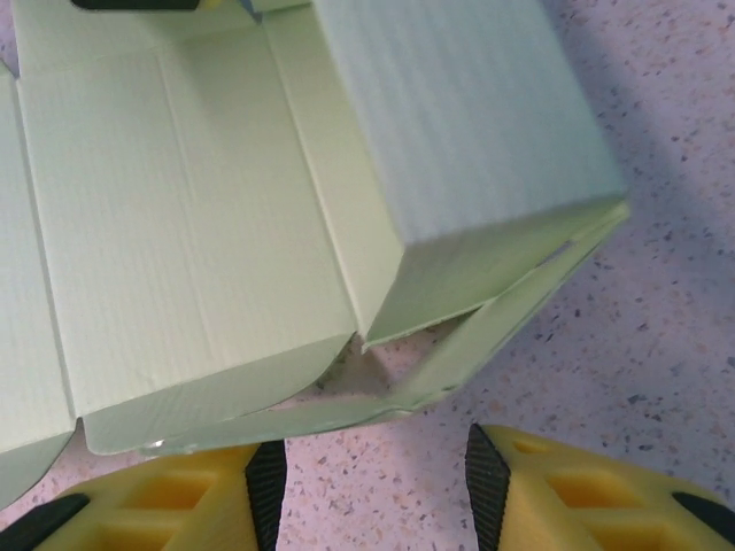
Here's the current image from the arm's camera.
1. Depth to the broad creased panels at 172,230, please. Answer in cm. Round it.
18 centimetres
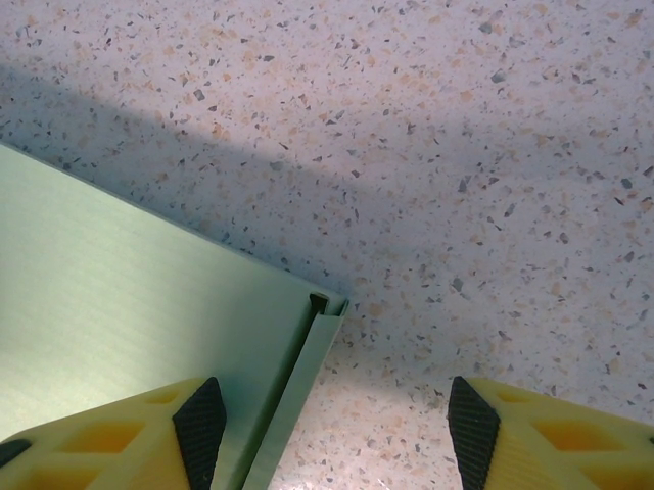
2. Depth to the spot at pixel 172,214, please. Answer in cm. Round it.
14 centimetres
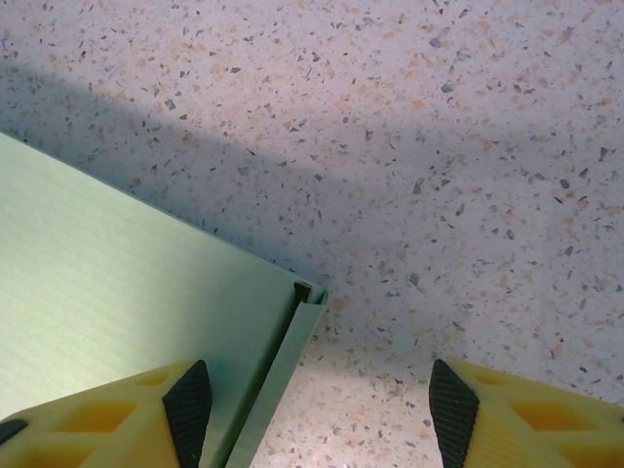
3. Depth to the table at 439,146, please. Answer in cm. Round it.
13 centimetres
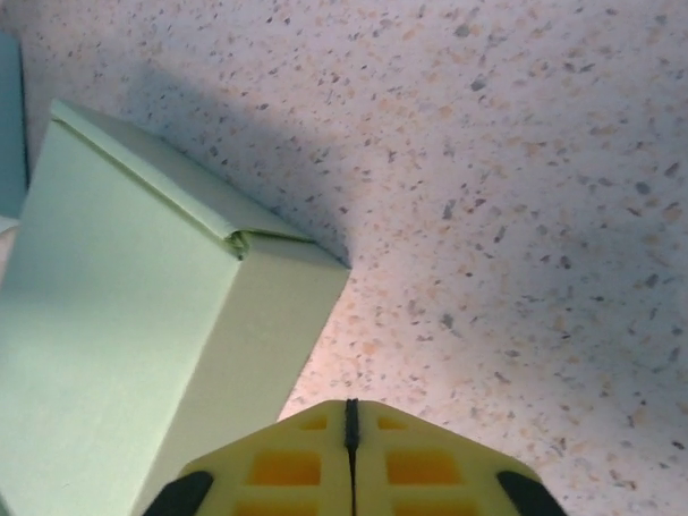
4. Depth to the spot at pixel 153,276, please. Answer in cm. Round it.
13 centimetres
